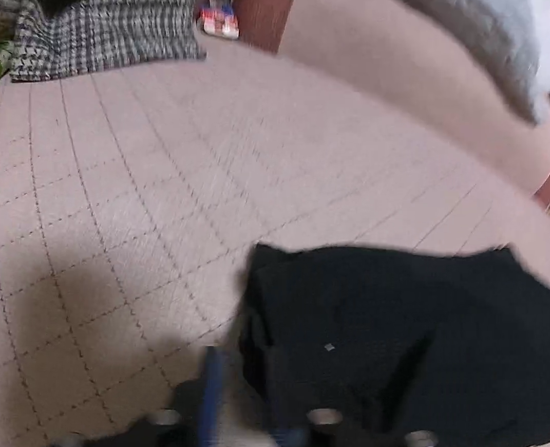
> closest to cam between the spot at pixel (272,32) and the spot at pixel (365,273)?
spot at pixel (365,273)
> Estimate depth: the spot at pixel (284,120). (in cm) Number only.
30.5
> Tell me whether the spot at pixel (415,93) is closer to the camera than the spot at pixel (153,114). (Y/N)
N
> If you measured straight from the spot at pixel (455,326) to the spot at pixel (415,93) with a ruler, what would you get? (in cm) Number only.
41.8
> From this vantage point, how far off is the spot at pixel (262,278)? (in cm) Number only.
16.9
